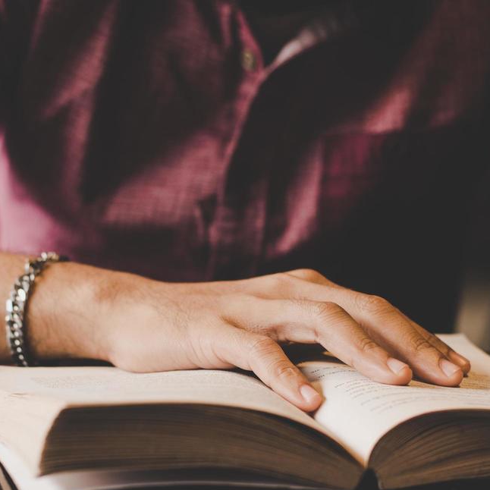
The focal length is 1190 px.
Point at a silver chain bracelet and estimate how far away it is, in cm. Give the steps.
Location: (21, 306)
Edge pixels: (13, 360), (40, 253)
Apparent span = sqrt((40 - 13)^2 + (360 - 253)^2) = 110 px
Real span: about 5.3 cm
Distance from the camera = focal length * real span / apparent span = 1190 * 5.3 / 110 = 57.3 cm
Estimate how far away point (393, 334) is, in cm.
49.4
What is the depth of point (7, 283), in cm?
57.3
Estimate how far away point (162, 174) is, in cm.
71.2
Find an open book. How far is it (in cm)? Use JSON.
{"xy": [284, 436], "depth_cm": 42.0}
